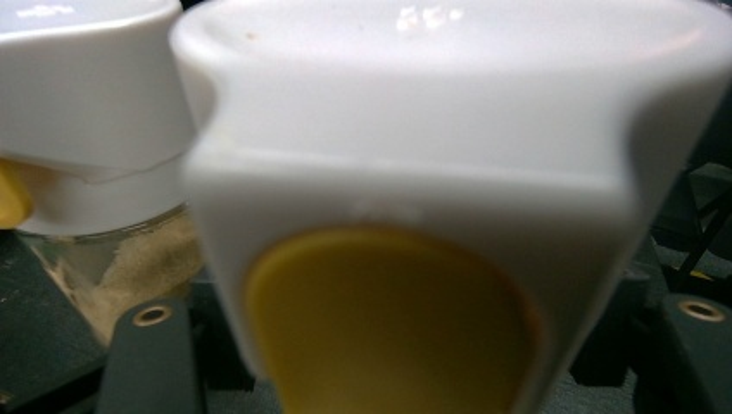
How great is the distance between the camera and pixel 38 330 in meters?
0.364

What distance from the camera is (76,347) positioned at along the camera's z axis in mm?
352

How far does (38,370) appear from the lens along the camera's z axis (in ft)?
1.095

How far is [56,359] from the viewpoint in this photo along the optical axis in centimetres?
34.2

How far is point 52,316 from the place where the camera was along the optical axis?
377mm
